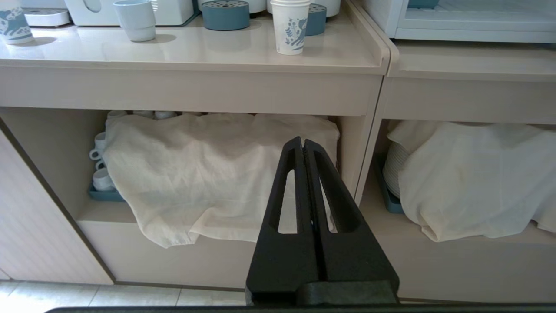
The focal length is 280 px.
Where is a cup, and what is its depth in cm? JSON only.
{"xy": [292, 38], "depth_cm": 52.8}
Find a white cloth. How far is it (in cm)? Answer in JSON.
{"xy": [192, 163], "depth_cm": 80.8}
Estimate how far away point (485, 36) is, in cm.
57.8
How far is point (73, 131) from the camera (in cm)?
83.0
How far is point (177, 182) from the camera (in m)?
0.831
